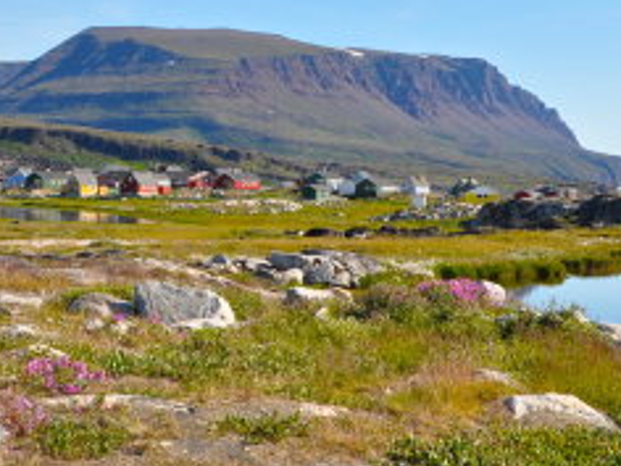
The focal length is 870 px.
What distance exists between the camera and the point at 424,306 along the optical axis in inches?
1128

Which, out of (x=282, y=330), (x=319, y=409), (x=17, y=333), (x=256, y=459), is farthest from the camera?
(x=282, y=330)

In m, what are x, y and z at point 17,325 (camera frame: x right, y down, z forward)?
(-7.42, 2.37, 21.84)

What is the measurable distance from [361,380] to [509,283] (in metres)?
43.6

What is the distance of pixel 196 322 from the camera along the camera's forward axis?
25240 mm

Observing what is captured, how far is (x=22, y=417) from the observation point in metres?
13.9

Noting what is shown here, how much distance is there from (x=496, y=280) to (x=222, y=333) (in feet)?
132

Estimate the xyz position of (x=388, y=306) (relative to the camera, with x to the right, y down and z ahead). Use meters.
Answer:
(2.59, 2.51, 28.96)

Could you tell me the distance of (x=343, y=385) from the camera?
62.2 feet

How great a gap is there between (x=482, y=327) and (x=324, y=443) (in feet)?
44.4

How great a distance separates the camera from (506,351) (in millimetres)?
24305

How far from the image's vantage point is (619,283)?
2512 inches

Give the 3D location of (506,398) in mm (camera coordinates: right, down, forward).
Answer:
(4088, 3491, 18075)

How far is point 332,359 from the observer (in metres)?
21.4

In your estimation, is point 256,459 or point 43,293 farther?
point 43,293

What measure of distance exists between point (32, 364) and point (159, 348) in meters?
3.89

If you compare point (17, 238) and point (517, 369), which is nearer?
point (517, 369)

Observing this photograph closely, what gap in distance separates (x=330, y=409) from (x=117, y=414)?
165 inches

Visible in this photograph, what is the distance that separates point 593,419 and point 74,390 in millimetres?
10117

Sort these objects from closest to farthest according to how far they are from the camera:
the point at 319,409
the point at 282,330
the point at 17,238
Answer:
the point at 319,409, the point at 282,330, the point at 17,238

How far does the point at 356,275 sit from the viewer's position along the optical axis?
4495 centimetres

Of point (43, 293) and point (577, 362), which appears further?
point (43, 293)

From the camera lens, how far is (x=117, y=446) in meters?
13.3
